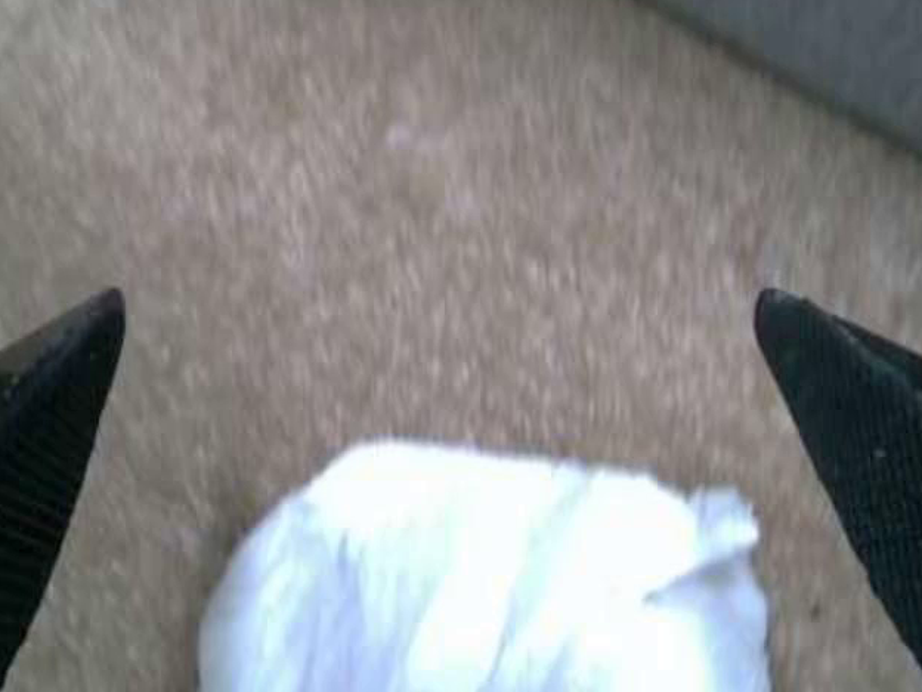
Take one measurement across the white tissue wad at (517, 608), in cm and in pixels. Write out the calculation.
Real size: about 14.7 cm
Edge pixels: (207, 608), (766, 608)
Size in the image = 766 - 207 = 559 px
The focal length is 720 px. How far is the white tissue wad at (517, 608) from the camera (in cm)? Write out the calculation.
Depth = focal length * real size / size in the image = 720 * 14.7 / 559 = 18.9 cm
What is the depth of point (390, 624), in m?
0.185
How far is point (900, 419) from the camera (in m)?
0.088
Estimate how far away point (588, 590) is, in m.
0.186
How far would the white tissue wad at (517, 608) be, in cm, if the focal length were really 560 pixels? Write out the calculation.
Depth = focal length * real size / size in the image = 560 * 14.7 / 559 = 14.7 cm
